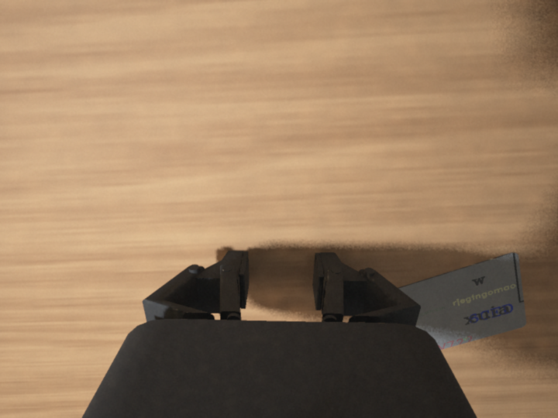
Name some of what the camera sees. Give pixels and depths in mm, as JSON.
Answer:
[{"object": "card", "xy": [470, 301], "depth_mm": 173}]

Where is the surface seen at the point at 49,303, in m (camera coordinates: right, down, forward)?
(-0.127, 0.053, 0.175)

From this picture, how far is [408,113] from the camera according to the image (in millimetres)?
133

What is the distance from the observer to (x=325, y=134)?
0.137 metres

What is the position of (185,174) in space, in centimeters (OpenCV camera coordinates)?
(-4.2, -1.6, 14.4)

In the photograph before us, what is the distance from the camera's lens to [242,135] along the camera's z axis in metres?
0.137

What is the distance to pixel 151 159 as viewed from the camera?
0.464 ft

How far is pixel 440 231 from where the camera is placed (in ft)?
0.513

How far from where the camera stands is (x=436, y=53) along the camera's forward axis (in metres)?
0.124

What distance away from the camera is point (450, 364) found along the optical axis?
0.194m

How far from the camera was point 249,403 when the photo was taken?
3.18 inches
